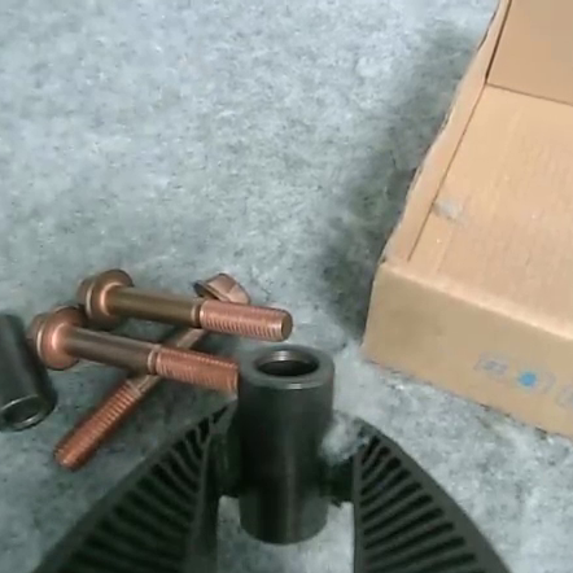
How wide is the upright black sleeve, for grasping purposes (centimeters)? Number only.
1.7

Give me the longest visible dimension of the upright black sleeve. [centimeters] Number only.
4.0

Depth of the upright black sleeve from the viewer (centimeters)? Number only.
11.0

